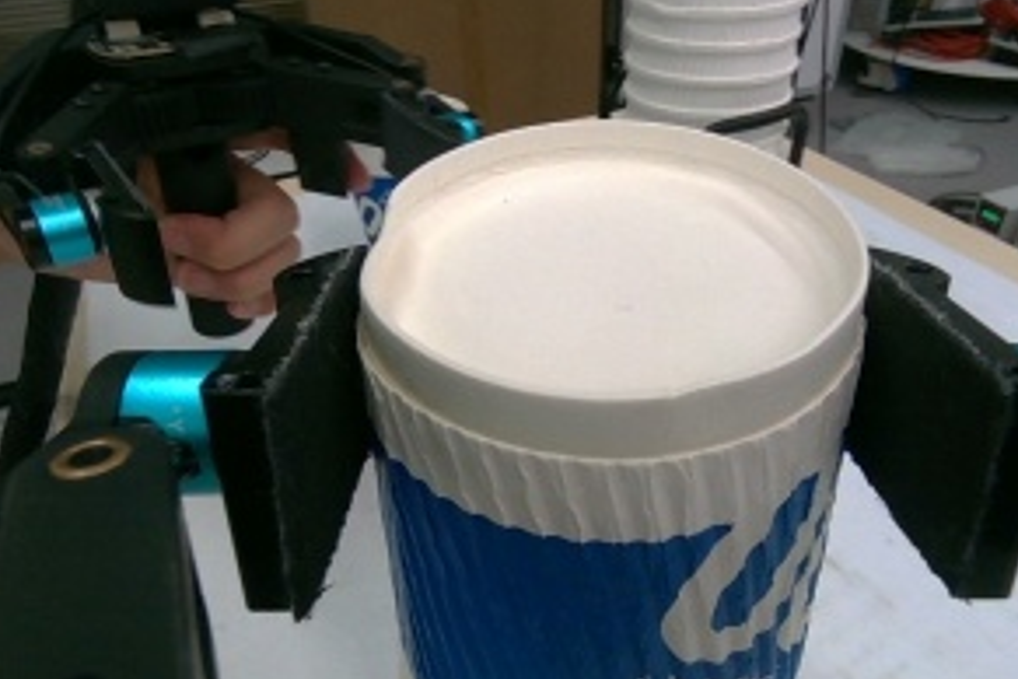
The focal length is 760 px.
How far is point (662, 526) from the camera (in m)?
0.077
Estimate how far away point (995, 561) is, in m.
0.080
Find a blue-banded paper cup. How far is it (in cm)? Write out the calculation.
Position in the image: (617, 271)
Edges: (383, 441), (841, 441)
Size in pixels = 841 − 383 = 458 px
True size ≈ 5.2 cm
Depth = focal length × true size ÷ size in pixels = 760 × 5.2 ÷ 458 = 8.6 cm
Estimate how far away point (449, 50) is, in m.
1.888
